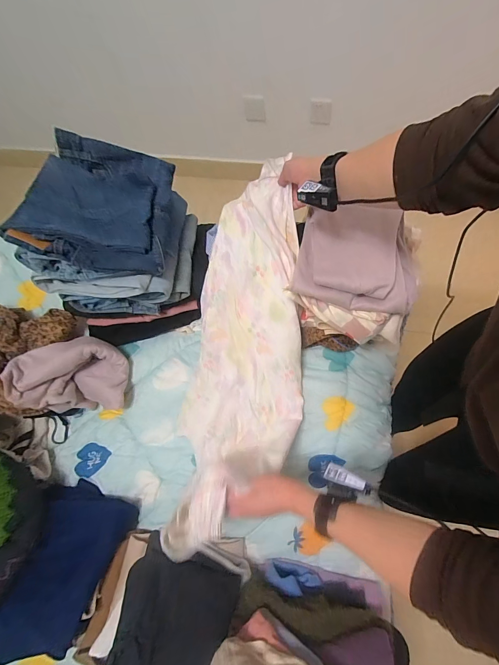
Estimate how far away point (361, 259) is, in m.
0.56
